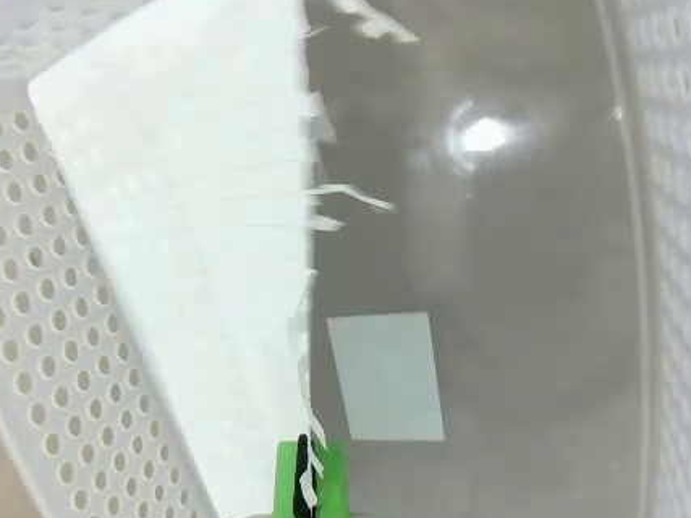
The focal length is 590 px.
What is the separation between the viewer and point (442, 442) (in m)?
0.200

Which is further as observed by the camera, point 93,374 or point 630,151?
point 93,374

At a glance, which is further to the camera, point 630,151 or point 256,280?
point 256,280

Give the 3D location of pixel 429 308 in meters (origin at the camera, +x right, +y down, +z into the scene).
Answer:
(0.027, 0.015, 0.186)

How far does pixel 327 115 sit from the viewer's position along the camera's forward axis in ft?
0.576

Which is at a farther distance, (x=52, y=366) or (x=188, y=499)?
(x=188, y=499)

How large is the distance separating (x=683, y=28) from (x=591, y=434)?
0.451 ft

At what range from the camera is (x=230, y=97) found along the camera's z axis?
177 mm

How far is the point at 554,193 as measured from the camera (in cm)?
16.4

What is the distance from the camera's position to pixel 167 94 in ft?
0.591

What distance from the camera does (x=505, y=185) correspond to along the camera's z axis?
0.167 meters

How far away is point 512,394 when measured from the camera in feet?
0.613

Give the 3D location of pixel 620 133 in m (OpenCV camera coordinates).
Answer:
(0.078, -0.037, 0.153)

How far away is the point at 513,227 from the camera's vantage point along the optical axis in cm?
17.0

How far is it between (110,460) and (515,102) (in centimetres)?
18.4

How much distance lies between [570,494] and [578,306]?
0.074 m

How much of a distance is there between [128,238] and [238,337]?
0.054 meters

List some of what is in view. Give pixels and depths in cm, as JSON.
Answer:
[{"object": "white perforated plastic basket", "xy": [2, 337], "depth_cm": 16.4}, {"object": "thin white loose paper sheet", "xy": [186, 240], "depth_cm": 19.9}]
